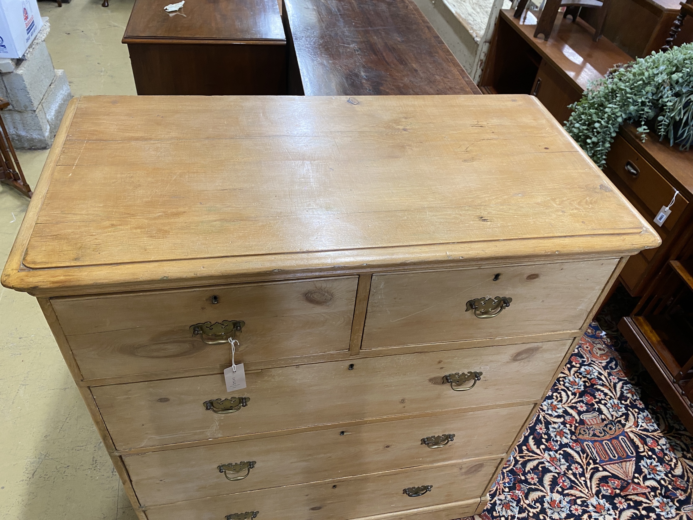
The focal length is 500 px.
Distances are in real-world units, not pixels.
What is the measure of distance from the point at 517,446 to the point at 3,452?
65.8 inches

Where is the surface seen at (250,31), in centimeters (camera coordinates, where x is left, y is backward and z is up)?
(40, -208, 95)

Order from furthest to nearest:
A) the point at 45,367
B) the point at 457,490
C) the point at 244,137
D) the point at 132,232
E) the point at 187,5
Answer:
the point at 187,5 → the point at 45,367 → the point at 457,490 → the point at 244,137 → the point at 132,232

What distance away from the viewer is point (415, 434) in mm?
1212

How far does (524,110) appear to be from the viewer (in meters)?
1.17

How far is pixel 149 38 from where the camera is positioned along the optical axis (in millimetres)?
1928

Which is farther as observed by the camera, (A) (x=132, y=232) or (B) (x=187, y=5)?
(B) (x=187, y=5)

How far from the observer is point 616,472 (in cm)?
169

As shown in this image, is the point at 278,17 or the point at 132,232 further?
the point at 278,17

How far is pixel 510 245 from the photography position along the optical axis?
32.3 inches

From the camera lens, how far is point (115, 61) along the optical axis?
3545 millimetres

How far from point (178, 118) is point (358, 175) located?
0.39 metres

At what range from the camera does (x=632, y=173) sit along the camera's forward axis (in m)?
1.76

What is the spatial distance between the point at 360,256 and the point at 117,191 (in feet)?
1.37

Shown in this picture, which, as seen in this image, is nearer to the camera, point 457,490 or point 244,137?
point 244,137

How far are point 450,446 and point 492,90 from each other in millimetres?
2200

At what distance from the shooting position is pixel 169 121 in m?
0.99

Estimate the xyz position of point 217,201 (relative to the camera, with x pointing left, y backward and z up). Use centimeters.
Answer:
(22, -84, 10)

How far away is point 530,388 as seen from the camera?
117 cm

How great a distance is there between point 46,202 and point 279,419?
0.60 metres

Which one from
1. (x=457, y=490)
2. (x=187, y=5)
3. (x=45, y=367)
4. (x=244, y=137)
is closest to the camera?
(x=244, y=137)

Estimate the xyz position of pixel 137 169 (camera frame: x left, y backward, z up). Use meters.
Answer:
(0.37, -0.88, 0.16)

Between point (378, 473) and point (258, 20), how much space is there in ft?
6.16
